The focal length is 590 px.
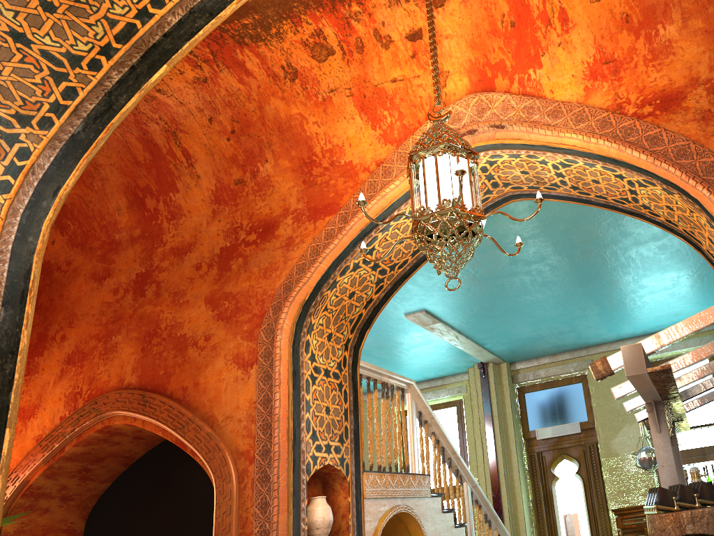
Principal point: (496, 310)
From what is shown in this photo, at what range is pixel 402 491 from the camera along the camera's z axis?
639 centimetres

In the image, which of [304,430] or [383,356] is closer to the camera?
[304,430]

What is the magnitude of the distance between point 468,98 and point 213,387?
328cm

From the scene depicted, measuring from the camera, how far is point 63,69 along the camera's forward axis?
2971 millimetres

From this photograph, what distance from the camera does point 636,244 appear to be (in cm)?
760

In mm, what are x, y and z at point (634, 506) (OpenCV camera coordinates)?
(2498, 3556, 10800)

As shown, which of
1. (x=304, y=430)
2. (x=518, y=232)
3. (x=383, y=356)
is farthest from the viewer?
(x=383, y=356)

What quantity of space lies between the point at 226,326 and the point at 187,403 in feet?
2.40

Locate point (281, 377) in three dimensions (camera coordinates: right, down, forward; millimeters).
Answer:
(-1800, 556, 4909)

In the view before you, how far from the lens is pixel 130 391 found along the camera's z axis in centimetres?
544

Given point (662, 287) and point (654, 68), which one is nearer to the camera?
point (654, 68)

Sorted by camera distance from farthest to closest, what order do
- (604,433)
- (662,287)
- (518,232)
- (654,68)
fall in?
(604,433)
(662,287)
(518,232)
(654,68)

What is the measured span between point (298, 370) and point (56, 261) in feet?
11.0

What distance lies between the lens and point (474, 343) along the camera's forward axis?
35.3 feet

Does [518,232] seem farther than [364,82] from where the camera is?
Yes

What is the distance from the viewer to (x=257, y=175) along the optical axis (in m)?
5.52

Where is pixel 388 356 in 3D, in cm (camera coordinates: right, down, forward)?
(-205, 84, 1094)

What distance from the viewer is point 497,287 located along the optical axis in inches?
331

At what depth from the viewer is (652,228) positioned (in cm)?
722

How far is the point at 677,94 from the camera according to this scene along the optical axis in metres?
4.51

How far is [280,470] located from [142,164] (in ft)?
11.0

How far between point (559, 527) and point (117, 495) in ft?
25.8

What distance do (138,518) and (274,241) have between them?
3233mm
